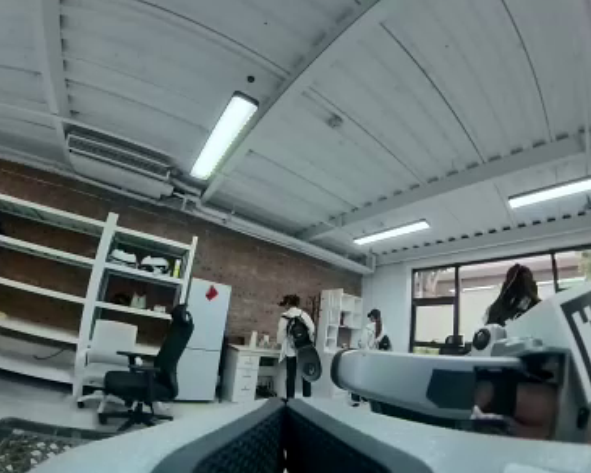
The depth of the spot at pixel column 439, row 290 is 4.25 metres.
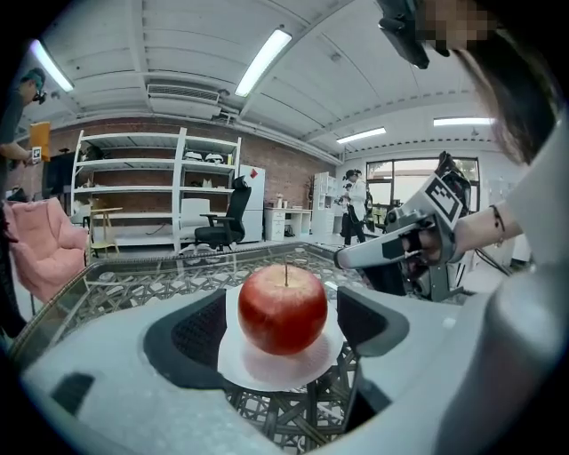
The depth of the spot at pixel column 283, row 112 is 2.43 metres.
